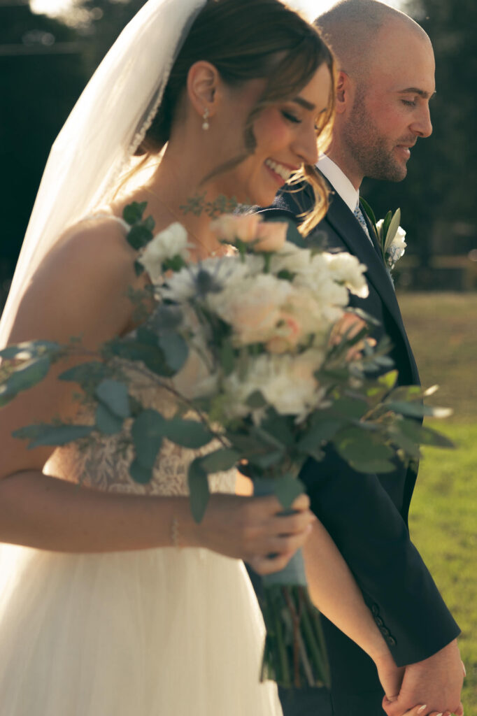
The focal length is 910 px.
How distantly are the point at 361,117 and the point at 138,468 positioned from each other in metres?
1.94

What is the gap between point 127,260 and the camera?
6.97 feet

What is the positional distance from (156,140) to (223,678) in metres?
1.50

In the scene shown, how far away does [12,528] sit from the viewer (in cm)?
211

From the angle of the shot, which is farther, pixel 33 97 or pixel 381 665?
pixel 33 97

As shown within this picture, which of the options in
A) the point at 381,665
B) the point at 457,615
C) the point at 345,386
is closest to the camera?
the point at 345,386

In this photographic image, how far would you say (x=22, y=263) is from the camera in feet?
8.48

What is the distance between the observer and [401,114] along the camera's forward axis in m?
3.34

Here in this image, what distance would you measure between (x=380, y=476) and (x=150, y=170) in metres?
1.21

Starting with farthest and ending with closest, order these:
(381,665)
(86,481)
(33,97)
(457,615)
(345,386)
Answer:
(33,97), (457,615), (381,665), (86,481), (345,386)

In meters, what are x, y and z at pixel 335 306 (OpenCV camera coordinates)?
(0.21, -0.11, 2.00)

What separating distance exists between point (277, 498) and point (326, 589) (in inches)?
42.2

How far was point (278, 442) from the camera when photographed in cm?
182

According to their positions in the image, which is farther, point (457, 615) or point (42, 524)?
point (457, 615)

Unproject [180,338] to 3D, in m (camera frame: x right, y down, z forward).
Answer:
(-0.12, -0.04, 1.83)

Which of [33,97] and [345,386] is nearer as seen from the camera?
[345,386]

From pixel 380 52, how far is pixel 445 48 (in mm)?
37492

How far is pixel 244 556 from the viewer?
6.42 ft

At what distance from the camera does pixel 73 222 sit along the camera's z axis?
2383 mm

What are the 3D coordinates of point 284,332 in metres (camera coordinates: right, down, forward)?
(0.09, -0.05, 1.80)

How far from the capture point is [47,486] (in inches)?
82.4

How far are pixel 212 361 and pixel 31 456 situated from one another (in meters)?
0.54

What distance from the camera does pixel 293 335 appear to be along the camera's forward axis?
1811 millimetres
